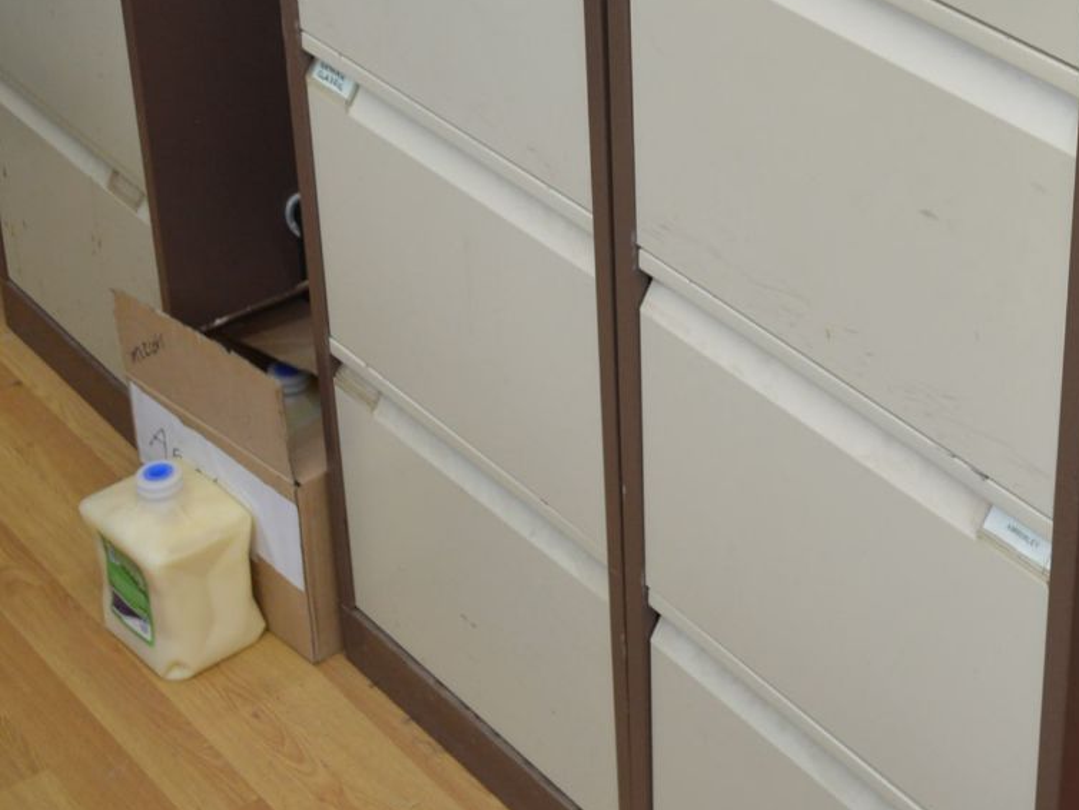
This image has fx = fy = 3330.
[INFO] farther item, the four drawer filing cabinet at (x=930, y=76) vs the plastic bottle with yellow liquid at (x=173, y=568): The plastic bottle with yellow liquid.
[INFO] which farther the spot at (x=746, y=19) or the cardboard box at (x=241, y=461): The cardboard box at (x=241, y=461).
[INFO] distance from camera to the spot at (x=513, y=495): 2.62 metres.
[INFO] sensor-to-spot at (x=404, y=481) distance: 2.74 metres.
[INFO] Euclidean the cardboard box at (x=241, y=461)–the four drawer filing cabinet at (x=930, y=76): 1.05 metres.
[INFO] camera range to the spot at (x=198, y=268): 2.99 metres.
